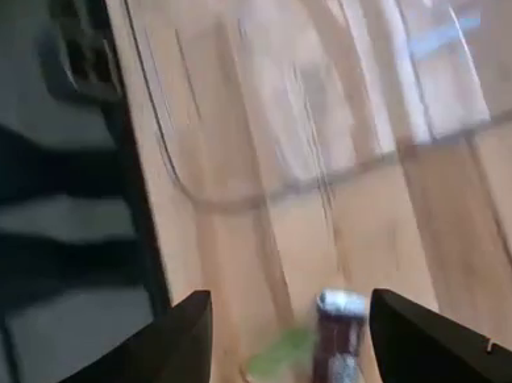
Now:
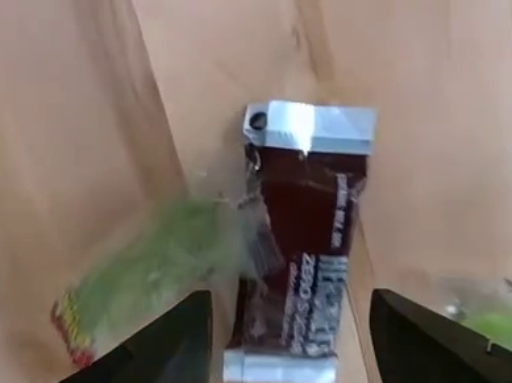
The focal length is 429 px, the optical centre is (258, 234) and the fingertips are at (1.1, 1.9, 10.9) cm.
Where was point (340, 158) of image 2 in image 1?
[351, 316]
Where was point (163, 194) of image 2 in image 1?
[285, 323]
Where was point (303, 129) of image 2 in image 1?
[340, 303]
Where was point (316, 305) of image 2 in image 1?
[343, 376]
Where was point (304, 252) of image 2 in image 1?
[337, 351]
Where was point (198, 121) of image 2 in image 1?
[300, 296]
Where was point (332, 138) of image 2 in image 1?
[351, 308]
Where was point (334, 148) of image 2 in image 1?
[349, 312]
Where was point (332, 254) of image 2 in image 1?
[349, 354]
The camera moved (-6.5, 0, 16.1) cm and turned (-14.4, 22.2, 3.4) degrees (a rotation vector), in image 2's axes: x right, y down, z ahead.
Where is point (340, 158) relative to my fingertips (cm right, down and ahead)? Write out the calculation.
Same point in image 1: (351, 316)
Lens distortion: small
Without the rotation = (351, 316) rotated by (14.4, -22.2, -3.4) degrees = (183, 205)
Disparity in x = 183 - 340 = -157 px
Pixels from centre = 183 - 258 = -75 px
Depth = (focal length * move right - pixels from centre * move ahead) / disparity = (429 * (-6.5) - (-75) * 16.1) / (-157) = (-2788.5 - (-1207.5)) / (-157) = -1581 / (-157) = 10.1 cm
Right of the camera = (x - centre x) * depth / focal length = (340 - 258) * 10.1 / 429 = 1.9 cm
Down from the camera = (y - centre y) * depth / focal length = (158 - 234) * 10.1 / 429 = -1.8 cm
Offset = (right, down, depth) - fingertips = (1.9, -1.8, 10.1) - (1.1, 1.9, 10.9) = (0.8, -3.7, -0.8) cm
Between the fingers? no
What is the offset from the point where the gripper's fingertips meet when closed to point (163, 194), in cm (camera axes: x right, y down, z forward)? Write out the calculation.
Same point in image 1: (285, 323)
Lens distortion: small
Without the rotation = (285, 323) rotated by (14.4, -22.2, -3.4) degrees = (116, 218)
Disparity in x = 116 - 163 = -47 px
Pixels from centre = 116 - 258 = -142 px
Depth = (focal length * move right - pixels from centre * move ahead) / disparity = (429 * (-6.5) - (-142) * 16.1) / (-47) = (-2788.5 - (-2286.2)) / (-47) = -502.3 / (-47) = 10.7 cm
Right of the camera = (x - centre x) * depth / focal length = (163 - 258) * 10.7 / 429 = -2.4 cm
Down from the camera = (y - centre y) * depth / focal length = (194 - 234) * 10.7 / 429 = -1.0 cm
Offset = (right, down, depth) - fingertips = (-2.4, -1.0, 10.7) - (1.1, 1.9, 10.9) = (-3.5, -2.9, -0.2) cm
Between the fingers? no
